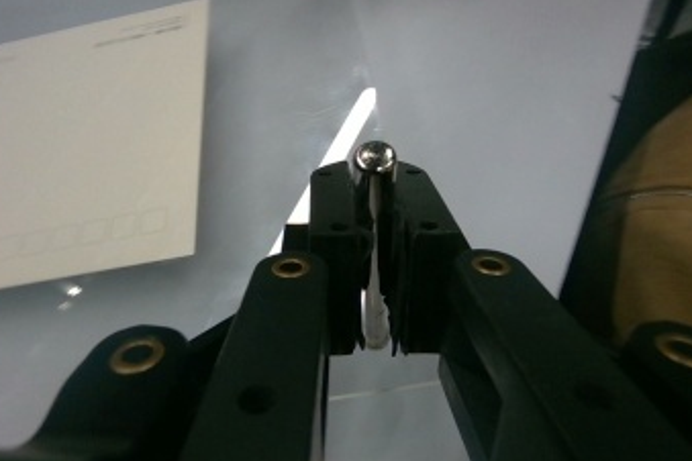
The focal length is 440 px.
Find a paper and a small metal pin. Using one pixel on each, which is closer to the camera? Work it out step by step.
Paper: pixel (52, 119), depth ≈ 21.7 cm
Small metal pin: pixel (374, 160), depth ≈ 10.1 cm
Comparison: 10.1 < 21.7
Closer to the camera: small metal pin
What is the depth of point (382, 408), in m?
0.125
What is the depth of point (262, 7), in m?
0.241
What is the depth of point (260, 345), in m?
0.061
